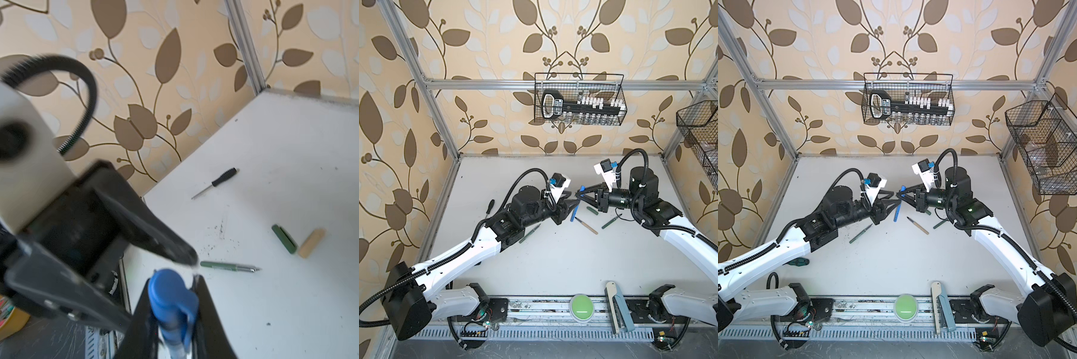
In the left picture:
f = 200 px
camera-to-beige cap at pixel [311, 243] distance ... 355 millimetres
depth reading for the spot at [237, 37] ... 695 millimetres
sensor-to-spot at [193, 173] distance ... 665 millimetres
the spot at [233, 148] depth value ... 634 millimetres
